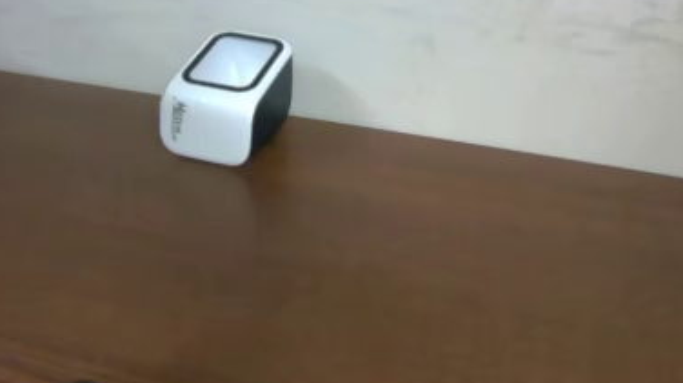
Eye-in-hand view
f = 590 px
nearer the camera, the point at <500, 209> or the point at <60, 296> ... The point at <60, 296>
nearest to cam (the point at <371, 11>|the point at <507, 302>) ... The point at <507, 302>
3D distance between the point at <371, 11> and the point at <220, 118> ... 18.6 cm
lens-to-point at <220, 118> distance ... 52.3 cm
range the point at <60, 296> to the point at <500, 209> ... 33.8 cm
Distance (the point at <507, 302>, the point at <275, 49>) ... 32.7 cm
the point at <11, 149> distance to camera ... 55.1 cm
